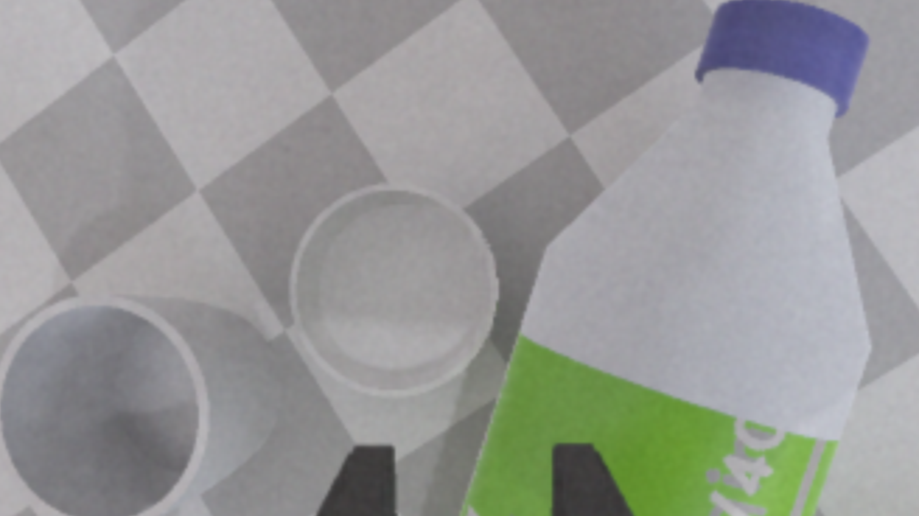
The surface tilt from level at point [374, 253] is 0 deg.
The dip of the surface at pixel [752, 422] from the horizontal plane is 20 deg.
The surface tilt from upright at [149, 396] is 90 deg.
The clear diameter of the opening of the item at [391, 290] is 1.9 in.
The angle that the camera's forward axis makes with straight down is 10 deg.
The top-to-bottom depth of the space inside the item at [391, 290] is 0.4 in.
